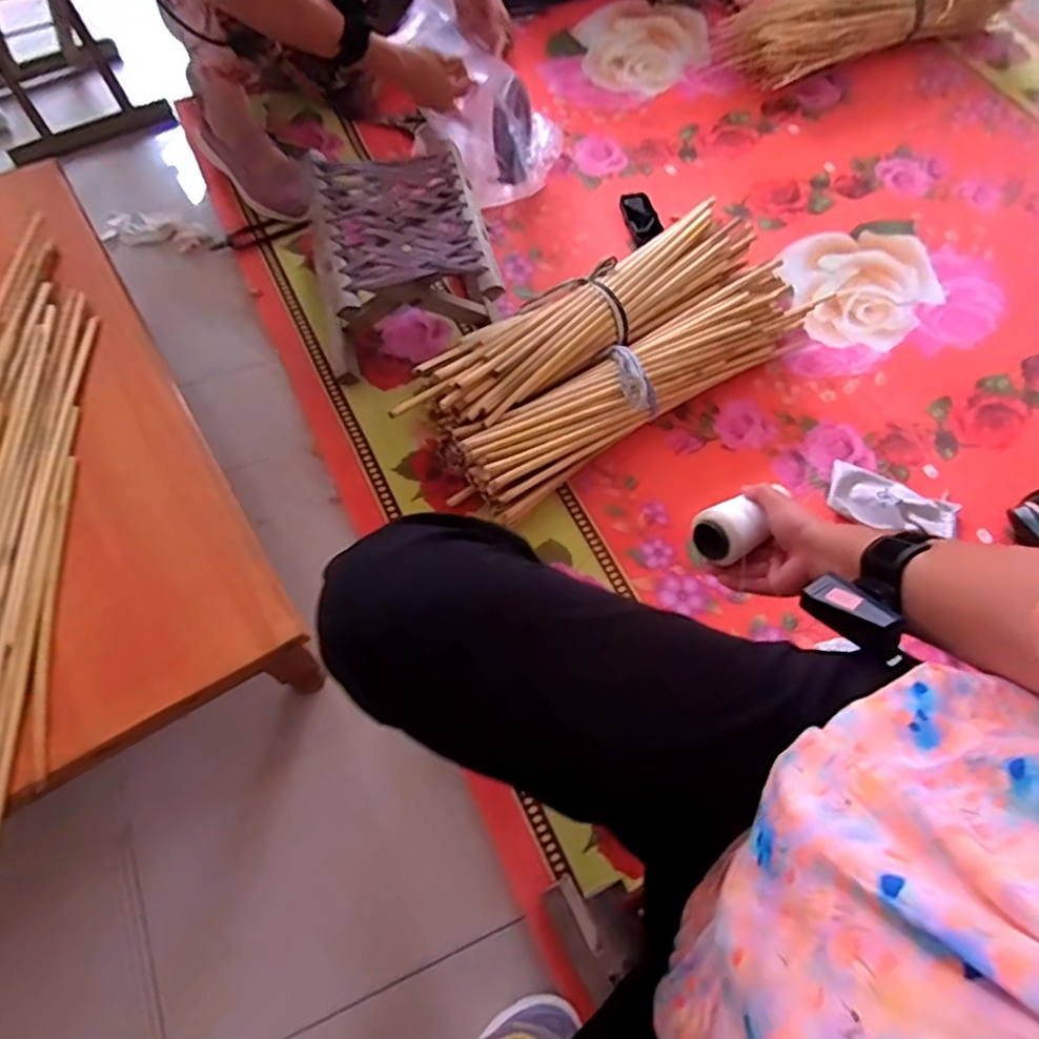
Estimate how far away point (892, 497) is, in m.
0.896
